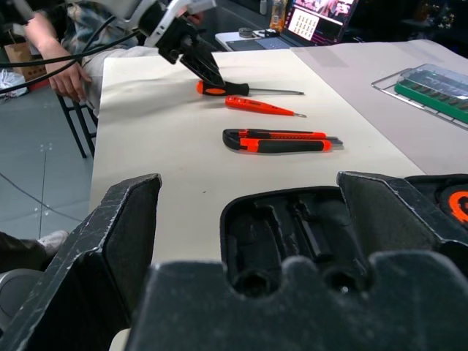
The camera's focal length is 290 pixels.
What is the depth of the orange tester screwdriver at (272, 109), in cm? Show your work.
Actual span ≈ 12.6 cm
Endpoints: (225, 100), (304, 115)
Span in pixels = sqrt((304 - 225)^2 + (115 - 100)^2) = 80 px
Distance = focal length * actual span / span in pixels = 290 * 12.6 / 80 = 45.7 cm
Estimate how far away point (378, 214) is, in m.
0.08
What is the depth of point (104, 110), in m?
0.44
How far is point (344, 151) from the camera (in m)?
0.39
